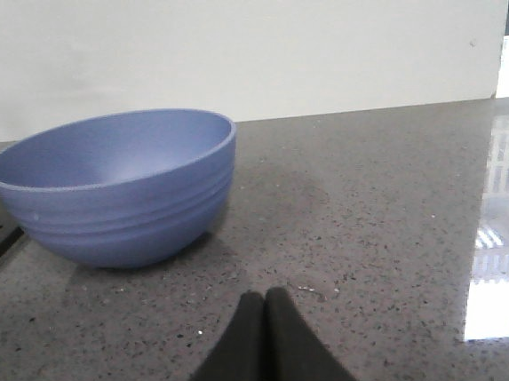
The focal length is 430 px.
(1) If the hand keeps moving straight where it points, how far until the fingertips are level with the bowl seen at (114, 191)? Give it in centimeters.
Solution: 10.2 cm
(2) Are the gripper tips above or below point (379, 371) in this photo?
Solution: above
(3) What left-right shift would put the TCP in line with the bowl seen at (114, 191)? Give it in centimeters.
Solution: 7.3 cm to the left
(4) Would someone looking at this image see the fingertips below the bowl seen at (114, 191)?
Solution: yes
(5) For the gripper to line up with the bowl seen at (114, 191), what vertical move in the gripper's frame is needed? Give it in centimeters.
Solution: 0.3 cm up
